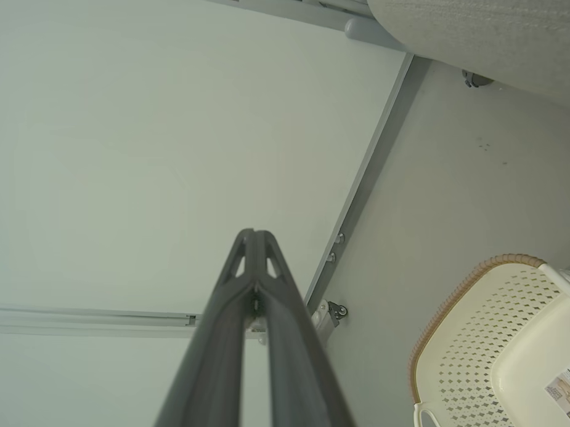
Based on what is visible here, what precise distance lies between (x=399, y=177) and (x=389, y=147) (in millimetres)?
98

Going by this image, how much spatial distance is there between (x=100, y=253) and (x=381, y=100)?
894mm

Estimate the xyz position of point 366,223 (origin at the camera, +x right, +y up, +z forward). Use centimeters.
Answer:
(24.2, -2.9, 95.4)

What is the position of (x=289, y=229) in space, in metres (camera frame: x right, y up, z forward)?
(0.014, -0.051, 0.951)

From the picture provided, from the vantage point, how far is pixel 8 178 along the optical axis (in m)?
0.678

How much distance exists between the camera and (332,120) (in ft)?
2.553

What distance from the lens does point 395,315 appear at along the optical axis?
79.5cm

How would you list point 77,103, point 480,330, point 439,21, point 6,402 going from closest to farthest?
point 439,21 → point 480,330 → point 77,103 → point 6,402

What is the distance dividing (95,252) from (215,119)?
0.553 metres

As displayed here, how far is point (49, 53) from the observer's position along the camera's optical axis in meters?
0.564

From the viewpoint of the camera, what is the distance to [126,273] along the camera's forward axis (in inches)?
36.38

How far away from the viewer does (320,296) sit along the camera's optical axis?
3.892 ft

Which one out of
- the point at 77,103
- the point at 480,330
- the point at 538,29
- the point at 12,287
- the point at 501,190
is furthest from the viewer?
the point at 12,287

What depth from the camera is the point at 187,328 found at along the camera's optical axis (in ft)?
3.281

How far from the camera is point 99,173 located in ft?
2.382

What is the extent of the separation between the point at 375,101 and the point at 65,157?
0.780 meters

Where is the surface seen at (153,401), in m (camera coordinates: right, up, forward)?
(-0.363, -0.524, 0.794)

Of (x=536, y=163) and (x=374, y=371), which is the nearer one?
(x=536, y=163)

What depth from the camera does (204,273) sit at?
0.984 m

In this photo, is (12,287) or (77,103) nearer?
(77,103)

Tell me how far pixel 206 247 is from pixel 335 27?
66.8 cm

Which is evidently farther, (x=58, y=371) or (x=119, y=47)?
(x=58, y=371)

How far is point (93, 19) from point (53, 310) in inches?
36.15
